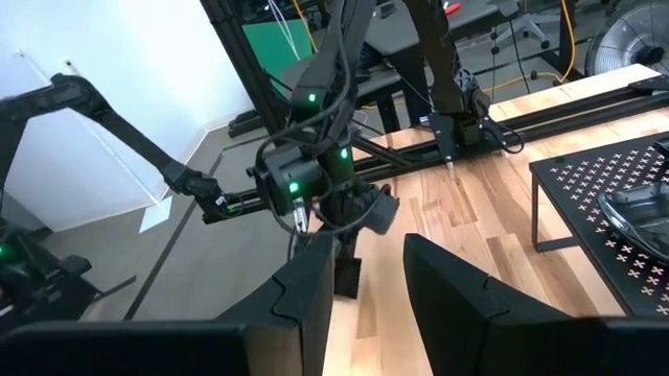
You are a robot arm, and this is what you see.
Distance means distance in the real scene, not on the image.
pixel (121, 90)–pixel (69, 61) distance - 0.41 m.
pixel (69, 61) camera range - 2.43 m.
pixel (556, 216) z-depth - 0.52 m.
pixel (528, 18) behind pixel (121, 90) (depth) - 0.50 m.
